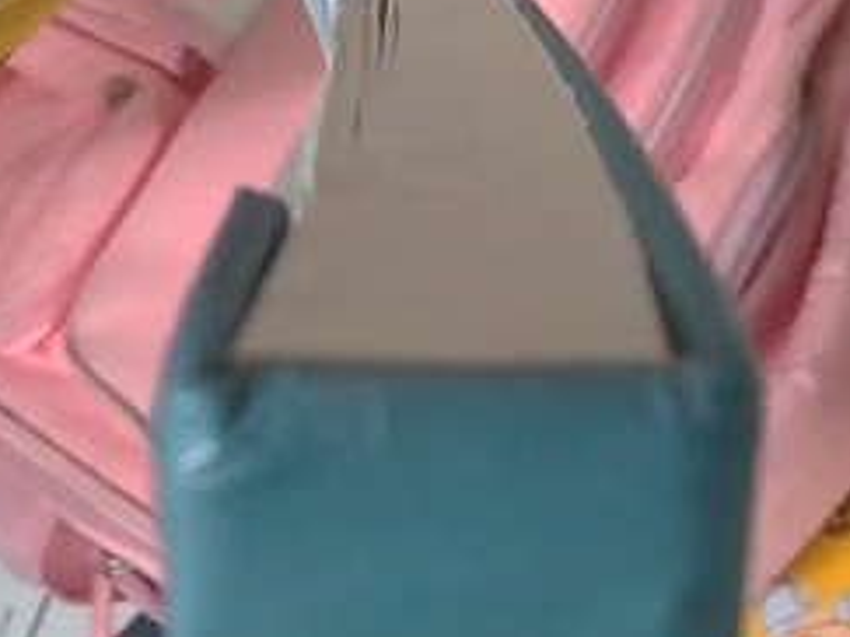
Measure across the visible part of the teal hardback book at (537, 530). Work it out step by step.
True size ~ 1.8 cm
Opposite edges: (166, 530), (746, 530)
Size in pixels = 746 - 166 = 580 px
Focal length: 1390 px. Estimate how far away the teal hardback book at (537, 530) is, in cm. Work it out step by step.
Depth = focal length * true size / size in pixels = 1390 * 1.8 / 580 = 4.3 cm
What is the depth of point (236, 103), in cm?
44.7
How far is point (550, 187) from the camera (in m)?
0.060
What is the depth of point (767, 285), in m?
0.315
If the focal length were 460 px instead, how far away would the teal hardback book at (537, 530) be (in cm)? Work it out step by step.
Depth = focal length * true size / size in pixels = 460 * 1.8 / 580 = 1.4 cm
